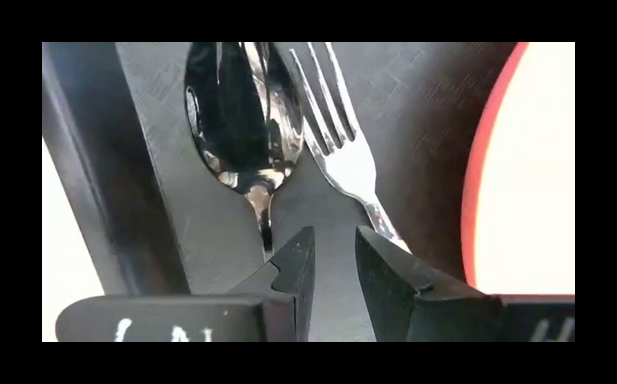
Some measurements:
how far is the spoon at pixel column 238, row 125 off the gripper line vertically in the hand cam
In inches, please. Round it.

Up: 2 inches.

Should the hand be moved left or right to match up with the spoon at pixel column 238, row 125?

Left.

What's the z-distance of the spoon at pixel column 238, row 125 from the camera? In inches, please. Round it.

4 inches.

